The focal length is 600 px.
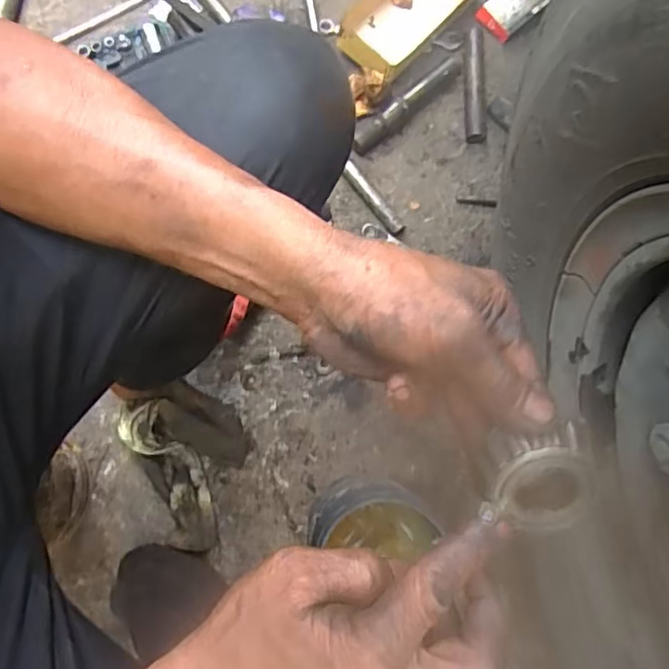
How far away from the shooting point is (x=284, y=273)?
0.886 feet

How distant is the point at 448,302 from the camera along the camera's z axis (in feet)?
0.815

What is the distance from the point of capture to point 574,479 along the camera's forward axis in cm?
53.5

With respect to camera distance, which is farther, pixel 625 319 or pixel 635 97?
pixel 625 319

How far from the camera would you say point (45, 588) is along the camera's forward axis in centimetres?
40.9

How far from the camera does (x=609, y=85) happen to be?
292 mm

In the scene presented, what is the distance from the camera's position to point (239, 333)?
2.446ft

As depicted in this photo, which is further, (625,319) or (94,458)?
(94,458)

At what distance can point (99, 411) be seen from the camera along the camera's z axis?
71.7cm

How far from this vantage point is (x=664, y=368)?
0.409 metres

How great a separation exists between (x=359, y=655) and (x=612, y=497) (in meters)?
0.338

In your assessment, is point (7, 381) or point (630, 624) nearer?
point (7, 381)

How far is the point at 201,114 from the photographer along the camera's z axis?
0.320 m

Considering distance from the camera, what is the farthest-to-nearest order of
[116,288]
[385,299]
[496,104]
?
[496,104] > [116,288] > [385,299]

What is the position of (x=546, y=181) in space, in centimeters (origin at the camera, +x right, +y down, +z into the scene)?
(14.2, -10.3, 40.1)

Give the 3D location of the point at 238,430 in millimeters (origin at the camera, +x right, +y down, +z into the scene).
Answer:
(-115, 114, 717)

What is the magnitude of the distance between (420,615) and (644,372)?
26.5 cm

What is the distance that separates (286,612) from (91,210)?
208 mm

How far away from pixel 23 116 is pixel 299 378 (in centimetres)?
51.2

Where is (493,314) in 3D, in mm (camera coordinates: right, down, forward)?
(73, -10, 276)

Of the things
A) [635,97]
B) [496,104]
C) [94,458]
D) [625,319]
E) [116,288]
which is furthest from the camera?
[496,104]

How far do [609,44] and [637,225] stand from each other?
113 mm

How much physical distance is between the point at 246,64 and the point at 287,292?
134 mm
